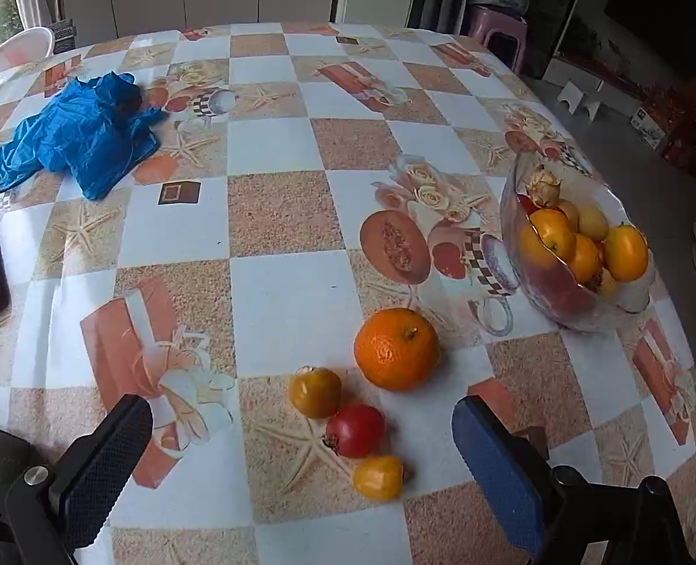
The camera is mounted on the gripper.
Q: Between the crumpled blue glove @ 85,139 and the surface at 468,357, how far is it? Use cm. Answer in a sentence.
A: That's roughly 27.7 centimetres.
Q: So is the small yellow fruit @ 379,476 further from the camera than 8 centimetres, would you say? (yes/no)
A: yes
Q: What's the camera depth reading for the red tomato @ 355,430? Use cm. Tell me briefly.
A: Around 13.5 centimetres.
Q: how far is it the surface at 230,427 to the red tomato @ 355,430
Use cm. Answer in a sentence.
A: I'd say 5.4 centimetres.
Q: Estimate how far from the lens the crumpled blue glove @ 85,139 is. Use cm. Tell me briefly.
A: Approximately 18.9 centimetres.
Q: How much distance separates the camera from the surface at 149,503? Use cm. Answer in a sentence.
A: The depth is 11.6 centimetres.
